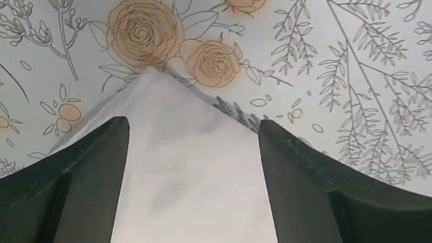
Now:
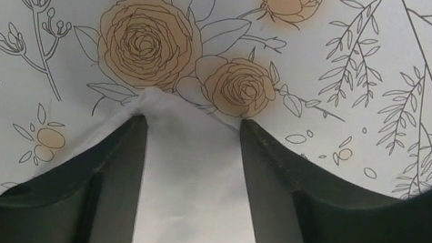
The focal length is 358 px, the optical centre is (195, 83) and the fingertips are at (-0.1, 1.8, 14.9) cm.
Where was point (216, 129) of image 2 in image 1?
[198, 98]
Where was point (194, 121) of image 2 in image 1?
[180, 93]
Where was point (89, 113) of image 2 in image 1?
[100, 89]
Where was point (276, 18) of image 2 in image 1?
[235, 10]
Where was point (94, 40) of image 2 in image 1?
[103, 31]
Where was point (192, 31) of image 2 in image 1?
[176, 22]
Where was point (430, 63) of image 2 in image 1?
[349, 38]
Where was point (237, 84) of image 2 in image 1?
[211, 60]
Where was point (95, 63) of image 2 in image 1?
[104, 49]
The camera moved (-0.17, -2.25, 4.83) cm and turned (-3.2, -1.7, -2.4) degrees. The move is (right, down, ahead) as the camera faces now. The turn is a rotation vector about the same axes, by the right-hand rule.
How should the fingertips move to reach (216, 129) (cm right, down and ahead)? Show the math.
Same point in image 1: (198, 98)
Lens distortion: small
Corrected for the turn = (198, 98) rotated by (3.2, 1.7, 2.4) degrees = (208, 78)
Shift in y = 78 - 129 = -51 px
Pixels from centre = 78 - 83 = -5 px
Depth = (focal length * move down - pixels from centre * move ahead) / shift = (358 * (-2.25) - (-5) * 4.83) / (-51) = (-805.5 - (-24.15)) / (-51) = -781.35 / (-51) = 15.3 cm
Right of the camera = (x - centre x) * depth / focal length = (216 - 195) * 15.3 / 358 = 0.9 cm
Down from the camera = (y - centre y) * depth / focal length = (129 - 83) * 15.3 / 358 = 2.0 cm
Offset = (right, down, depth) - fingertips = (0.9, 2.0, 15.3) - (-0.1, 1.8, 14.9) = (1.0, 0.2, 0.4) cm
If I closed now, would that point be between the fingertips? yes
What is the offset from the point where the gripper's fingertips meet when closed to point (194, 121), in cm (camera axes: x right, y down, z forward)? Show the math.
Same point in image 1: (180, 93)
Lens distortion: small
Corrected for the turn = (180, 93) rotated by (3.2, 1.7, 2.4) degrees = (191, 73)
Shift in y = 73 - 121 = -48 px
Pixels from centre = 73 - 83 = -10 px
Depth = (focal length * move down - pixels from centre * move ahead) / shift = (358 * (-2.25) - (-10) * 4.83) / (-48) = (-805.5 - (-48.3)) / (-48) = -757.2 / (-48) = 15.8 cm
Right of the camera = (x - centre x) * depth / focal length = (194 - 195) * 15.8 / 358 = 0.0 cm
Down from the camera = (y - centre y) * depth / focal length = (121 - 83) * 15.8 / 358 = 1.7 cm
Offset = (right, down, depth) - fingertips = (0.0, 1.7, 15.8) - (-0.1, 1.8, 14.9) = (0.1, -0.1, 0.9) cm
If I closed now, would that point be between the fingertips? maybe
